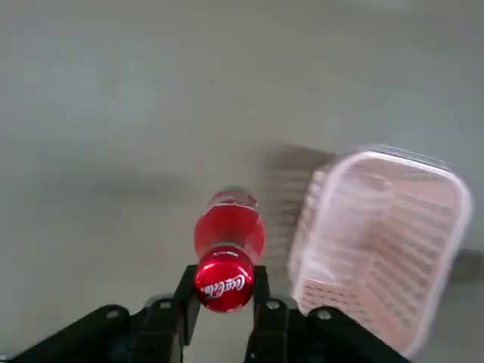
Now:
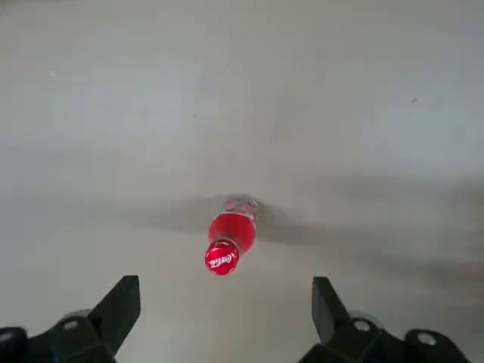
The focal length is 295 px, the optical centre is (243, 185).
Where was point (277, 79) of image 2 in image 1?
[119, 53]
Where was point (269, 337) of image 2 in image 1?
[106, 259]
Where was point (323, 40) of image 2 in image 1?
[155, 26]
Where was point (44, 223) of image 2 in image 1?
out of view
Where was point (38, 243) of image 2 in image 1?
out of view
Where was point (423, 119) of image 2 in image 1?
[227, 95]
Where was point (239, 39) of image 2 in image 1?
[91, 18]
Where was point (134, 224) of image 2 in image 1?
[1, 157]
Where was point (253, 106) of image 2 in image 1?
[100, 71]
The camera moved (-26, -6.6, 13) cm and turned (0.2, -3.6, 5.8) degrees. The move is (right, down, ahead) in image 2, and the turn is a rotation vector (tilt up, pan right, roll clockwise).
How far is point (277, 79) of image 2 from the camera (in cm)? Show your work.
Same point in image 1: (119, 53)
Lens distortion: small
Corrected for the turn = (119, 53) rotated by (-0.2, 3.6, -5.8) degrees = (128, 69)
Shift in x = 128 - 277 = -149 px
Pixels from centre = 128 - 243 = -115 px
Depth = (focal length × move right - pixels from centre × move ahead) / shift = (295 × (-26) - (-115) × 13) / (-149) = (-7670 - (-1495)) / (-149) = -6175 / (-149) = 41.4 cm
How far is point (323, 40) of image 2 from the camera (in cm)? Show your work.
Same point in image 1: (155, 26)
Lens distortion: small
Corrected for the turn = (155, 26) rotated by (-0.2, 3.6, -5.8) degrees = (160, 39)
Shift in x = 160 - 323 = -163 px
Pixels from centre = 160 - 243 = -83 px
Depth = (focal length × move right - pixels from centre × move ahead) / shift = (295 × (-26) - (-83) × 13) / (-163) = (-7670 - (-1079)) / (-163) = -6591 / (-163) = 40.4 cm
